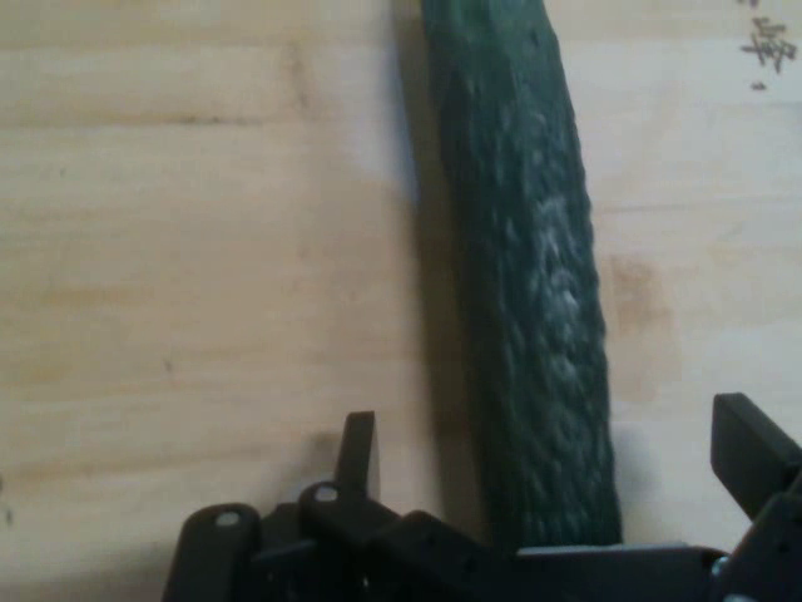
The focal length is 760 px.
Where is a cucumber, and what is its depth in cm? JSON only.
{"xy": [510, 156], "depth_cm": 19.3}
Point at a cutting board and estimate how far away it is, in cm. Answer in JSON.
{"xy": [227, 279], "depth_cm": 21.1}
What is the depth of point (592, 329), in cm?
19.0
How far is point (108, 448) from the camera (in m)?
0.196
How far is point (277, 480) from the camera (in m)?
0.202
